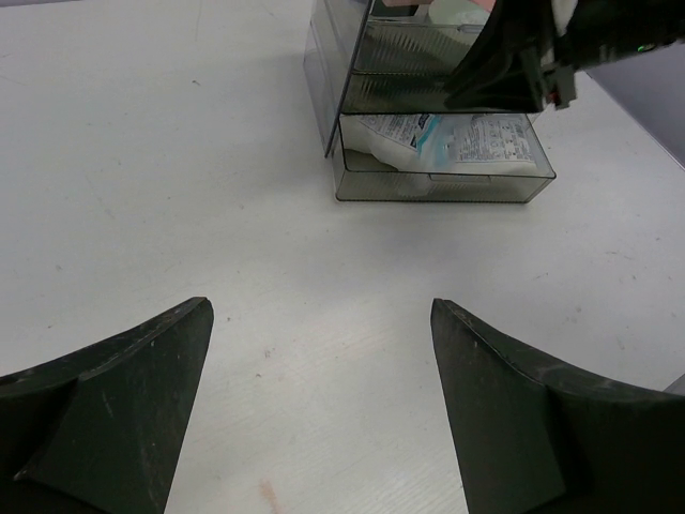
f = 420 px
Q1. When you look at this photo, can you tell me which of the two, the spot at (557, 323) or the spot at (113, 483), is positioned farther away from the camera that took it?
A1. The spot at (557, 323).

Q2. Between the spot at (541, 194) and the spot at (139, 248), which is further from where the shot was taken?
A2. The spot at (541, 194).

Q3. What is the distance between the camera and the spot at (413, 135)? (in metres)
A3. 0.433 m.

